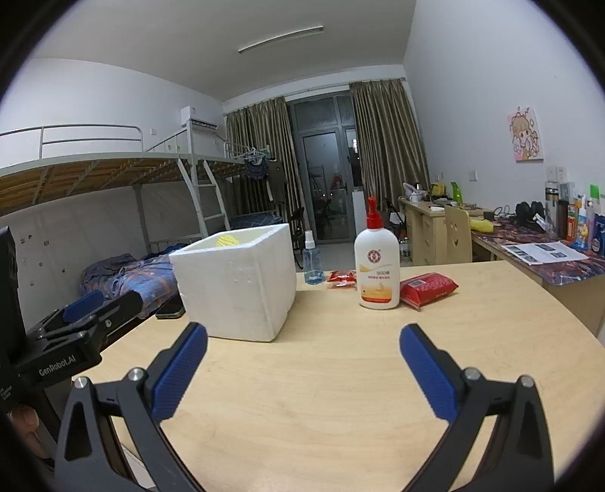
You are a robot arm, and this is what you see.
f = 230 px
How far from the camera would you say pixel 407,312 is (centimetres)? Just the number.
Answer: 37.5
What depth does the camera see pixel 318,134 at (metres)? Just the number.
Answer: 3.576
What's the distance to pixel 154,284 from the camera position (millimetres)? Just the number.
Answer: 1260
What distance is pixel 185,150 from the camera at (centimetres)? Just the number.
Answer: 287.7
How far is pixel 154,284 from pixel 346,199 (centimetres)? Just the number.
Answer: 325.0
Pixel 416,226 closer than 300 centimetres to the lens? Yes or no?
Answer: Yes
